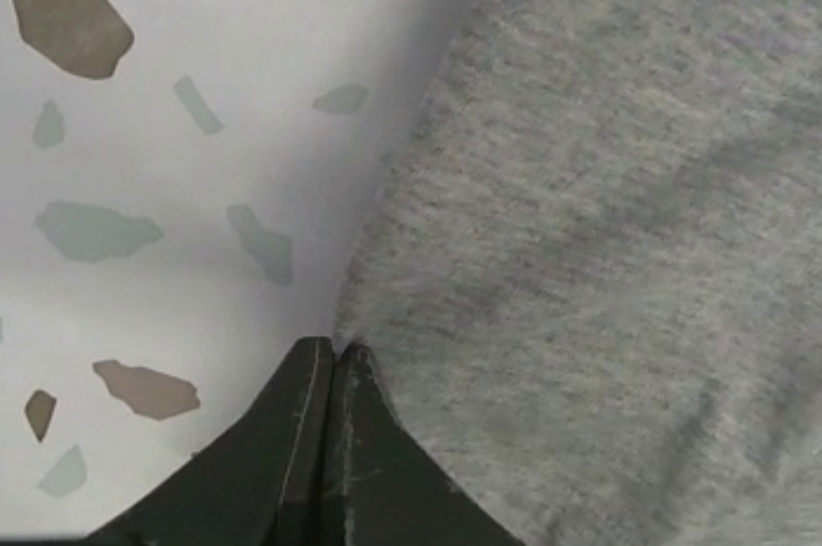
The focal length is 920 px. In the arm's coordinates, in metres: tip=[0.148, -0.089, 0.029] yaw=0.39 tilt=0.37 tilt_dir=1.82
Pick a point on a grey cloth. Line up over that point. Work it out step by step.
Grey cloth: pixel (738, 262)
Spot straight below the gripper: (332, 298)
Gap right in the image ≈ 0.073 m
Gap up in the image ≈ 0.006 m
Image right, in the arm's axes = (cos(yaw), sin(yaw)) = (cos(0.39), sin(0.39)) = (0.925, 0.380)
Image up, in the arm's axes = (-sin(yaw), cos(yaw)) = (-0.380, 0.925)
Move = gap right · image right + gap up · image up = 0.073 · (0.925, 0.380) + 0.006 · (-0.380, 0.925) = (0.065, 0.033) m
Target = tip + move = (0.148, -0.089) + (0.065, 0.033) = (0.213, -0.056) m
Distance to move = √(0.065² + 0.033²) = 0.073 m
Lined up already (within 0.02 m)? 0.073 ≥ 0.02, so no
